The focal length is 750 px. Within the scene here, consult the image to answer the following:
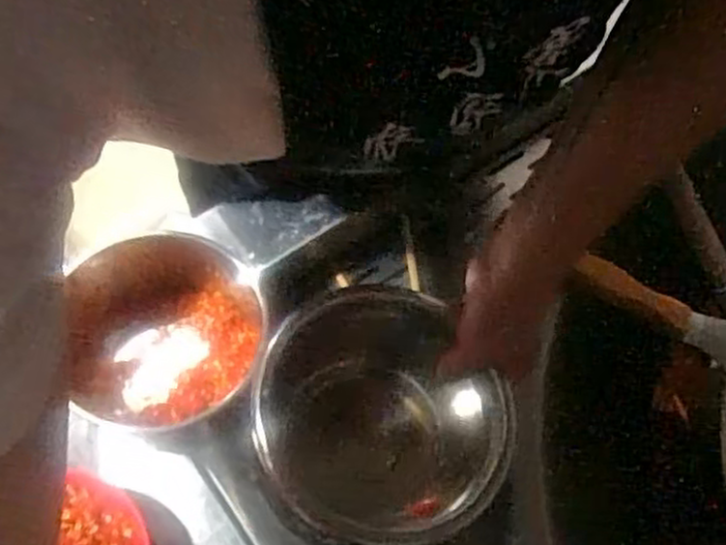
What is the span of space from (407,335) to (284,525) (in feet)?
0.60

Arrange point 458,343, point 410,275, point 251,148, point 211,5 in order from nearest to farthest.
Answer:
point 211,5 < point 251,148 < point 458,343 < point 410,275

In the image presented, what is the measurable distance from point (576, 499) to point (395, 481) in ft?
0.91

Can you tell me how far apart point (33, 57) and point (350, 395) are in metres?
0.45

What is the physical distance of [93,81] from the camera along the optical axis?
0.791 ft

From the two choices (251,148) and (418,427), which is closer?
(251,148)

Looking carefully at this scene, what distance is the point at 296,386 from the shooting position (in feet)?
2.05

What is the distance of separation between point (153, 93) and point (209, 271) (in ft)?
1.27

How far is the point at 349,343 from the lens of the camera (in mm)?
644

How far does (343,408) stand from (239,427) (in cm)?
8.5

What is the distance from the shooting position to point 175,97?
0.28 meters

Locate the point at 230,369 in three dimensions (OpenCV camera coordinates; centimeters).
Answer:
(-10.7, 7.9, 62.8)

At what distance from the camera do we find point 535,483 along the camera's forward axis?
0.60 m

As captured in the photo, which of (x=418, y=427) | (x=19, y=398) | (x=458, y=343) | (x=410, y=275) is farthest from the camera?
(x=410, y=275)

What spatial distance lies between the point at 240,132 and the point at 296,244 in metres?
0.36

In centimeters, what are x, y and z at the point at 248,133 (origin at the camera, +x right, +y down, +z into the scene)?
(-4.9, -6.1, 33.6)

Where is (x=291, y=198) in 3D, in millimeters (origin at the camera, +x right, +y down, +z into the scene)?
(-65, -68, 704)

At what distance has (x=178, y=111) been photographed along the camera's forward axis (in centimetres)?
28.5

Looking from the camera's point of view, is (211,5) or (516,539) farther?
(516,539)

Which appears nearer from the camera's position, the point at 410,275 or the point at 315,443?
the point at 315,443

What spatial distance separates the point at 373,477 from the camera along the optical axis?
61.4 centimetres

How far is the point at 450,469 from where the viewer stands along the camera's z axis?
591 mm

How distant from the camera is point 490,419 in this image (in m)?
0.58
